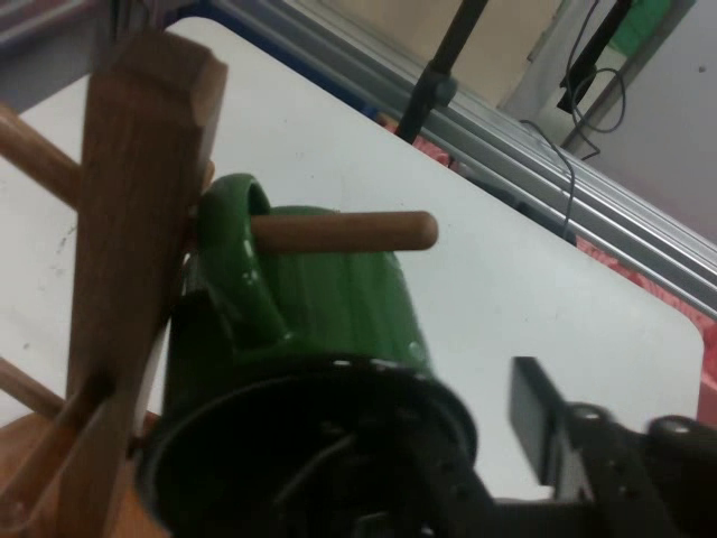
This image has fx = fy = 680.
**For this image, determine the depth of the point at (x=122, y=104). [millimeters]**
128

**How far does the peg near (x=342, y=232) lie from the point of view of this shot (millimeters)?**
153

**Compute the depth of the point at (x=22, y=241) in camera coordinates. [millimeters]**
472

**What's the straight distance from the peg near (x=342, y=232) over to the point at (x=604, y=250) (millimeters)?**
795

